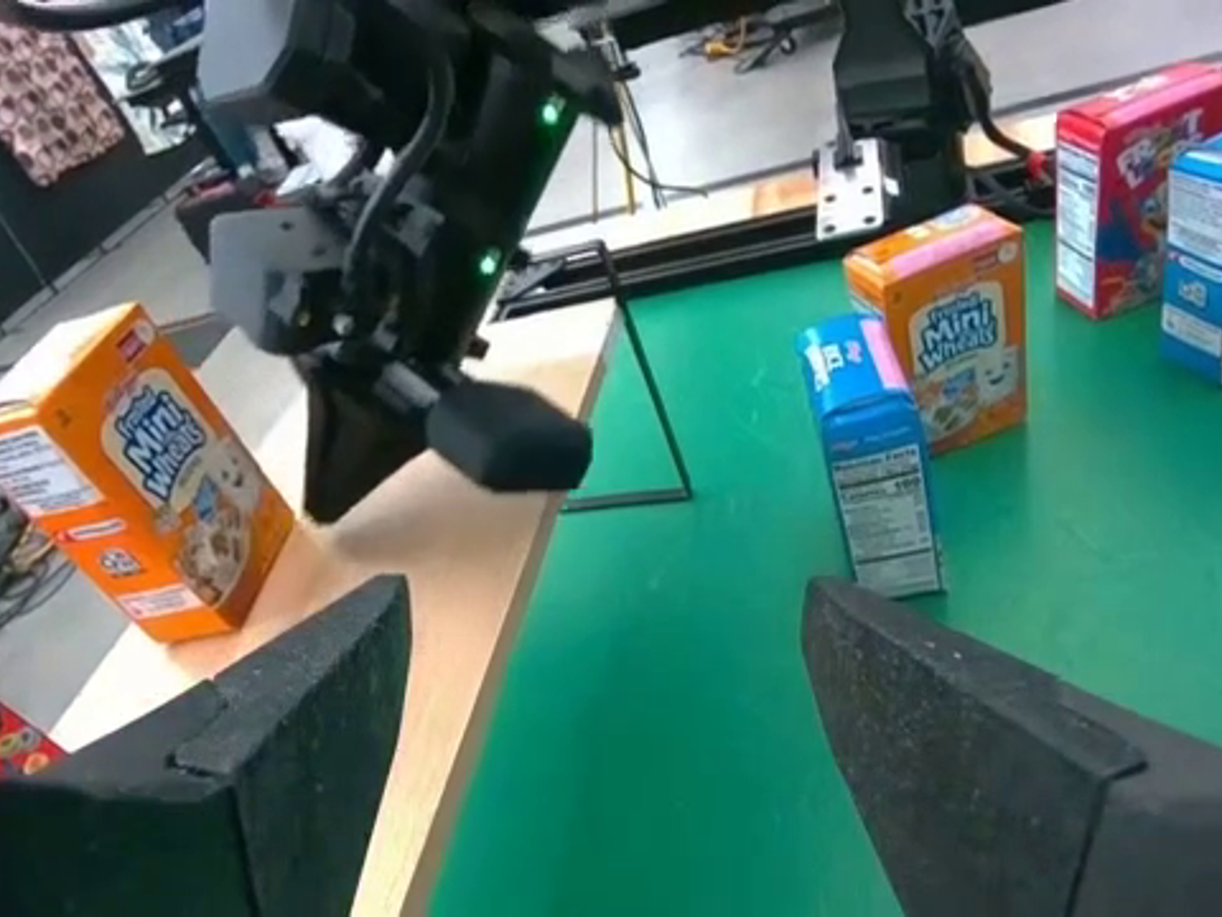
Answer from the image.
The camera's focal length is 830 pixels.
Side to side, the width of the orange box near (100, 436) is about 8.1 cm.
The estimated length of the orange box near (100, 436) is 12.7 cm.
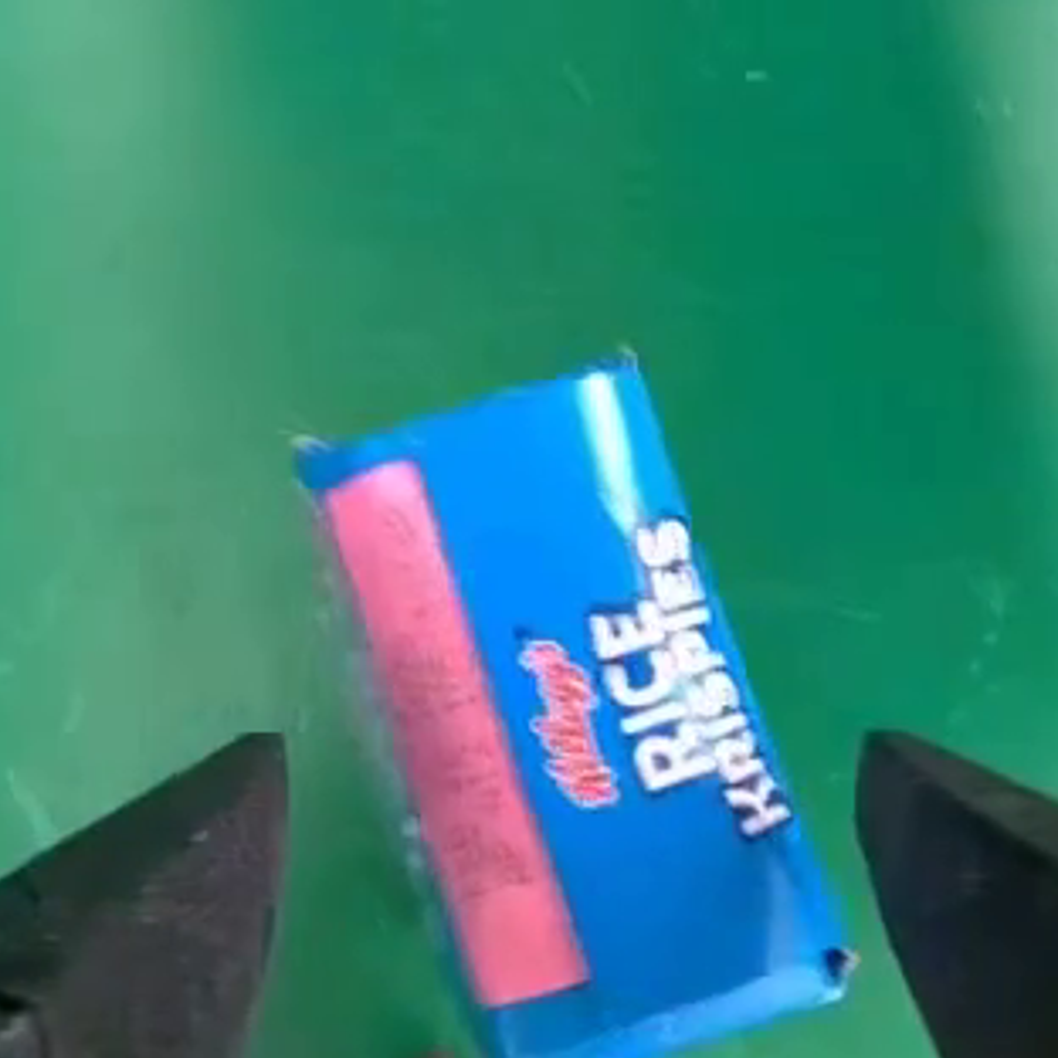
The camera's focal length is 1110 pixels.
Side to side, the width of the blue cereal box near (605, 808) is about 3.6 cm.
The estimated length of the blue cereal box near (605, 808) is 6.8 cm.
